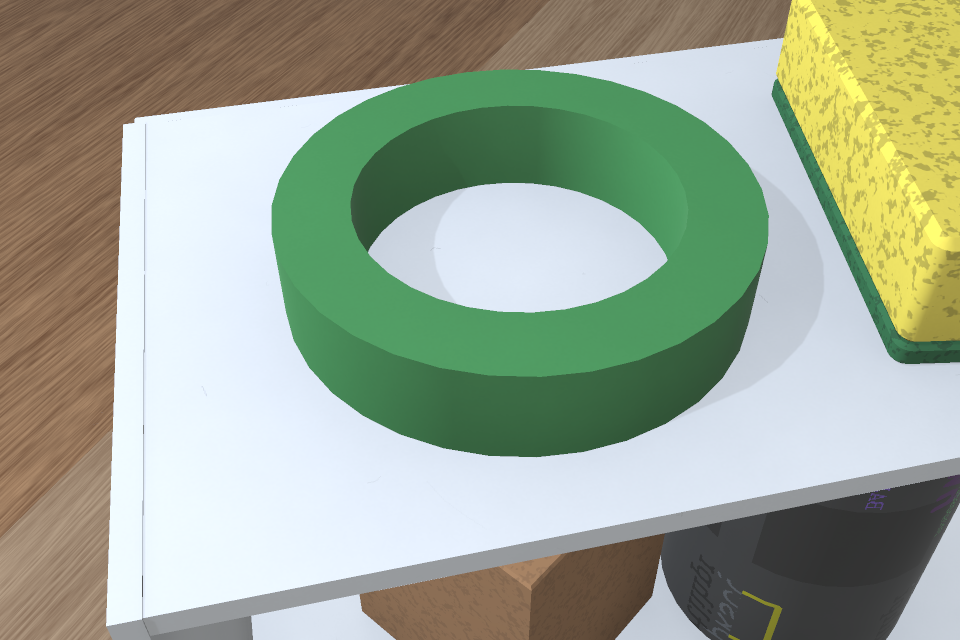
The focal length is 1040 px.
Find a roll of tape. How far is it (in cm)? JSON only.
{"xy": [519, 357], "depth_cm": 20.0}
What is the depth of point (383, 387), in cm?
21.0
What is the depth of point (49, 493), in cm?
42.2
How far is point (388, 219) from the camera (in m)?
0.27
